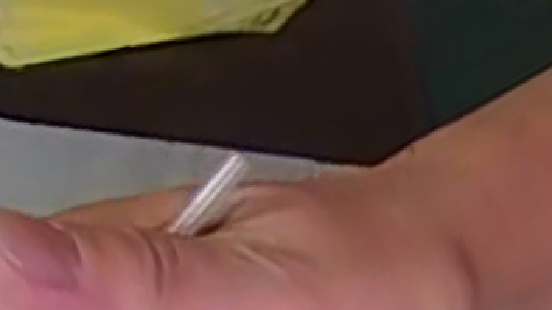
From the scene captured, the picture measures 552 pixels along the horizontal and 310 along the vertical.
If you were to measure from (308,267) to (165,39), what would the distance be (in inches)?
12.70

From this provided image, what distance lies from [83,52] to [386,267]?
30.7 centimetres

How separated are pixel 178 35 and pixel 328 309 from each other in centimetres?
32.7

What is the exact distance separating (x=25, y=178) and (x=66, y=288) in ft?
0.87

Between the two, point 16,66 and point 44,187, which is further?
point 16,66

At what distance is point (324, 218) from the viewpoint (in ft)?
0.73

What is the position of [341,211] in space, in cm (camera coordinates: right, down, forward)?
(1.2, 1.0, 22.7)

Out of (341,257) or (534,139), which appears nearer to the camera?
(341,257)

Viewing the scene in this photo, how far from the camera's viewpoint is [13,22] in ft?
1.71

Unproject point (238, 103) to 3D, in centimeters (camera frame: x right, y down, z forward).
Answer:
(-1.8, -2.4, 58.4)

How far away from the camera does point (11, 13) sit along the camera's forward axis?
1.725ft

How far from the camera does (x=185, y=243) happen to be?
205 millimetres

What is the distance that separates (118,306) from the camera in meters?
0.19

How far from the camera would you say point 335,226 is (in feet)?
0.73

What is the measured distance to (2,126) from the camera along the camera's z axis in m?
0.44

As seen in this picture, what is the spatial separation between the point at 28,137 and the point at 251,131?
0.18 m

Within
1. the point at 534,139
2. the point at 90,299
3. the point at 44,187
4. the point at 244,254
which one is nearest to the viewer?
the point at 90,299

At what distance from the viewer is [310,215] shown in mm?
221

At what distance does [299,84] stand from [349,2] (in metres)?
0.05

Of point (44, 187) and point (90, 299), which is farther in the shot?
point (44, 187)

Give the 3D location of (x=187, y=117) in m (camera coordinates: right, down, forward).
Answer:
(-0.041, -0.017, 0.575)

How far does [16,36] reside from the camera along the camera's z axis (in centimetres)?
50.8

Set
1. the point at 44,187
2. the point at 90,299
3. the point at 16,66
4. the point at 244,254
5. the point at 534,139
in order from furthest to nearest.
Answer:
the point at 16,66
the point at 44,187
the point at 534,139
the point at 244,254
the point at 90,299
